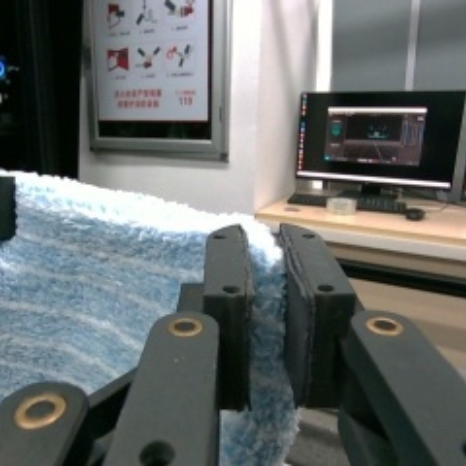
Operator: Poking the monitor seen at (x=377, y=140) so it moves away from the image's vertical centre line: right or left side?
Options: left | right
Robot: left
Operator: Of the two upright gridlines in a rule-of-thirds overlay, which one, left or right, is closer to the monitor seen at (x=377, y=140)?
Options: left | right
Robot: right
